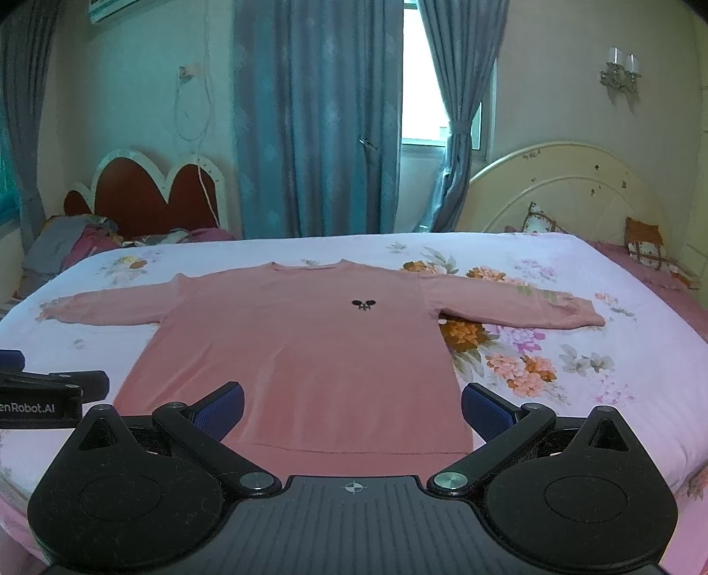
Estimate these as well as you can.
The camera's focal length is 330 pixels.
what depth is the spot at pixel [379, 114] at
In centimeters, please. about 142 cm
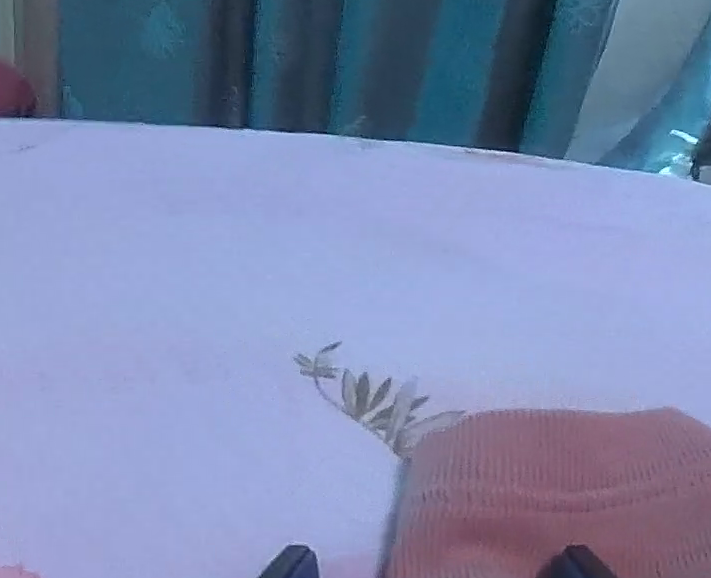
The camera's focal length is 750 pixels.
what depth is the spot at pixel [130, 209] at
In centimeters, please. about 28 cm
